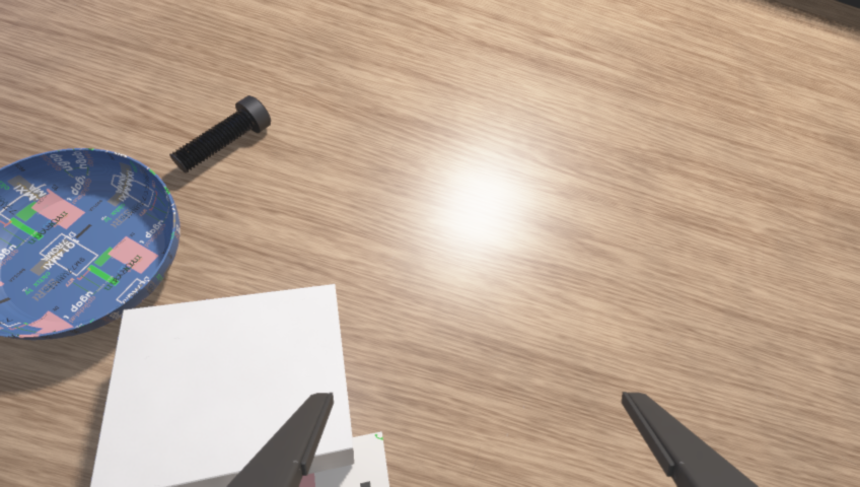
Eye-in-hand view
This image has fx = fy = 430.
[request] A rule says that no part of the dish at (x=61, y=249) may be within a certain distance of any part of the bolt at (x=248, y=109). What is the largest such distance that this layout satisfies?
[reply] 19 mm
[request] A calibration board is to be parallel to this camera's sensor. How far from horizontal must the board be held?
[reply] 28 deg
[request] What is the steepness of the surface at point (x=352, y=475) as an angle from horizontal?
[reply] 0 deg
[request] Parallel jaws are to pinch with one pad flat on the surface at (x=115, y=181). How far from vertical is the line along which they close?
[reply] 46 deg
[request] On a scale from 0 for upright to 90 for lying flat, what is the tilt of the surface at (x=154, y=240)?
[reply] 90 deg
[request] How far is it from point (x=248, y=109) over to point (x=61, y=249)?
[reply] 142 mm
